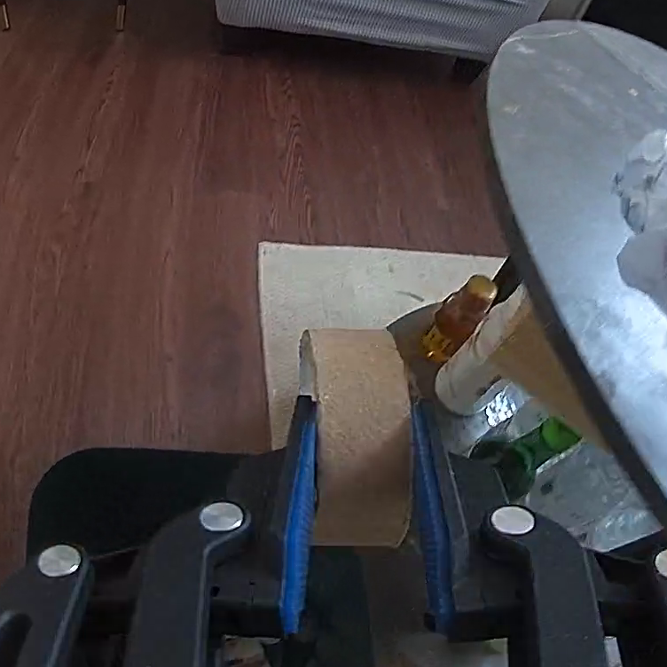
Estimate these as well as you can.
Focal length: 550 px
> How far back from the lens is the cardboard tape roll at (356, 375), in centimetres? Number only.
11.7
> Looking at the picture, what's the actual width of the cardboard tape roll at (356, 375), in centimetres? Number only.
1.9
